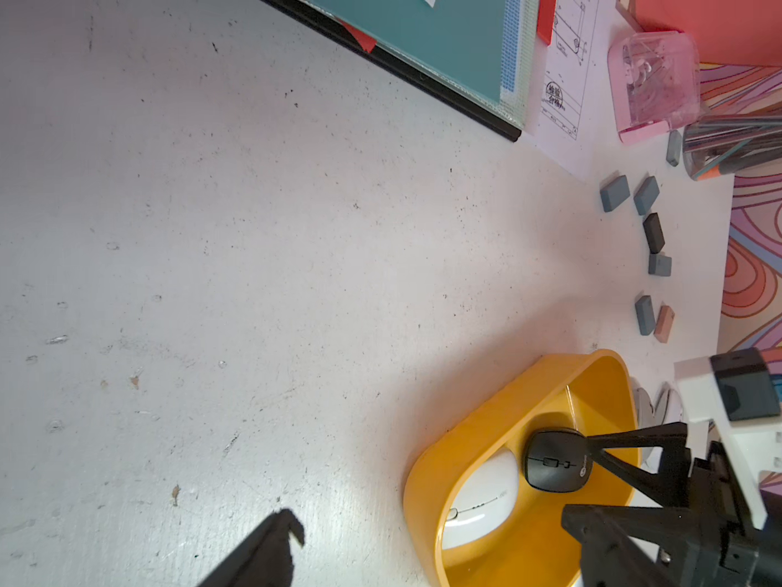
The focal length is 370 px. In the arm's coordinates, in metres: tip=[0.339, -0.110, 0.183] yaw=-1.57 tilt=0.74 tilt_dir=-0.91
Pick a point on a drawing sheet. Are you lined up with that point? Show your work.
Drawing sheet: pixel (569, 105)
Where the gripper would land if it went straight down: (276, 405)
Gap right in the image ≈ 0.282 m
Gap up in the image ≈ 0.252 m
Image right, in the arm's axes = (cos(yaw), sin(yaw)) = (cos(-1.57), sin(-1.57)) = (0.001, -1.000)
Image up, in the arm's axes = (-sin(yaw), cos(yaw)) = (1.000, 0.001)
Move = gap right * image right + gap up * image up = 0.282 * (0.001, -1.000) + 0.252 * (1.000, 0.001) = (0.252, -0.282) m
Goal = tip + move = (0.339, -0.110) + (0.252, -0.282) = (0.591, -0.392) m
Distance to move = sqrt(0.252^2 + (-0.282)^2) = 0.378 m
Lined up (within 0.02 m)? 0.378 >= 0.02, so no
